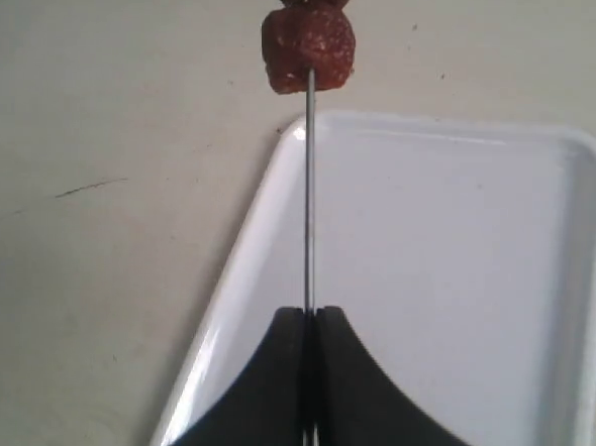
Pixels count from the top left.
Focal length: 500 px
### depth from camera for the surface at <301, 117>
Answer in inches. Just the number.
13.4

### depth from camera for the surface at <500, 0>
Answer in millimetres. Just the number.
337

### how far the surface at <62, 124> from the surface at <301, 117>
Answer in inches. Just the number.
8.6

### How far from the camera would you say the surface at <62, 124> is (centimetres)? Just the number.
42.4

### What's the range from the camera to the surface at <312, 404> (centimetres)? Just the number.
11.0

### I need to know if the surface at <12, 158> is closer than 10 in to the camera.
no

